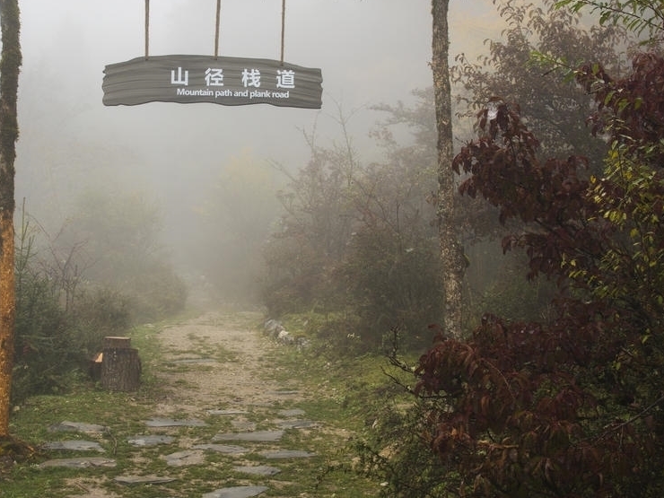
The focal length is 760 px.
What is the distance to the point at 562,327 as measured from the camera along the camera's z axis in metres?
3.22

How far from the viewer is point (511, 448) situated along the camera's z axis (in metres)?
2.66

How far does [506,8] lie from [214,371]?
21.3ft

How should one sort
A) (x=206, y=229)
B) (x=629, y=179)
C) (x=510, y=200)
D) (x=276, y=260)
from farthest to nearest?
(x=206, y=229) → (x=276, y=260) → (x=510, y=200) → (x=629, y=179)

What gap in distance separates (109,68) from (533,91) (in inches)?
214

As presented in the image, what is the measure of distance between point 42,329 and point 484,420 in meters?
7.35

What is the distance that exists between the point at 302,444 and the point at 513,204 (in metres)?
4.15

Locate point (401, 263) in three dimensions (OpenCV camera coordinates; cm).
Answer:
(95, 18, 1102)

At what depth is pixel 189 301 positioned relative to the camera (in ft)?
91.3

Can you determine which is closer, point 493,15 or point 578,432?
point 578,432

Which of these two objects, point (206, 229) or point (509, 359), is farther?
point (206, 229)

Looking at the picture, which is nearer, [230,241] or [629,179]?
[629,179]

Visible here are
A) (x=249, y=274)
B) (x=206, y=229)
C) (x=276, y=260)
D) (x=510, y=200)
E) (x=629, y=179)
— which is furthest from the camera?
(x=206, y=229)

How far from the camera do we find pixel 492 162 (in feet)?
11.2

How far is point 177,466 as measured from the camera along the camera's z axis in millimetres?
6160

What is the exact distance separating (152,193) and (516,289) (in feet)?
113

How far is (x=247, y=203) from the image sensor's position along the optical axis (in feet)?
105

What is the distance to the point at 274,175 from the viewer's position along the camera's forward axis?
114 ft

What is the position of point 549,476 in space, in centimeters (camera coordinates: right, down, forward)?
(69, 73, 263)

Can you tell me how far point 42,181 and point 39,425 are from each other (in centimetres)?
3395

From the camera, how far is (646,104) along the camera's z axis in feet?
10.4

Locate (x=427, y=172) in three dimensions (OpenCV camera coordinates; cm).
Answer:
(171, -143, 1424)

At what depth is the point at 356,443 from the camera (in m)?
3.80
